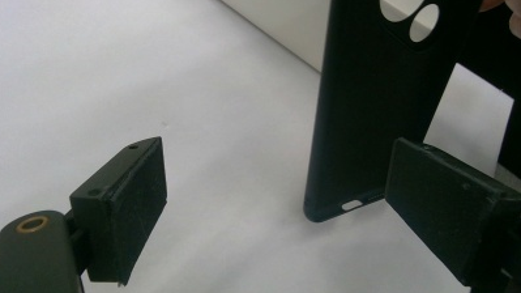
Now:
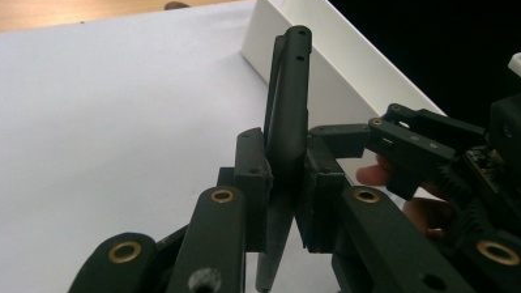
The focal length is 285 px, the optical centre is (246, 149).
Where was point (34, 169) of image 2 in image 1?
out of view
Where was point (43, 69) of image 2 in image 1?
out of view
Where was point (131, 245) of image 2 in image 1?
on the gripper
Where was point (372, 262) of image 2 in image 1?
on the gripper
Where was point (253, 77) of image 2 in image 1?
[219, 7]
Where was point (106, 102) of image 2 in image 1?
[38, 40]
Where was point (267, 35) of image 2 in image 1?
out of view
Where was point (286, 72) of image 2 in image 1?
moved
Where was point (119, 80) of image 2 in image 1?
[53, 17]
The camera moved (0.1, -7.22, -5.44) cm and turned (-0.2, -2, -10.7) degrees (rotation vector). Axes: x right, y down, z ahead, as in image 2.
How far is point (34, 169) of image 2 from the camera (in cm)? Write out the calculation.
In image 1: out of view, so can't triangulate
Depth by eye ≈ 23.8 cm
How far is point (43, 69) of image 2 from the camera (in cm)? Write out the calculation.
In image 1: out of view, so can't triangulate
Depth by eye ≈ 28.8 cm
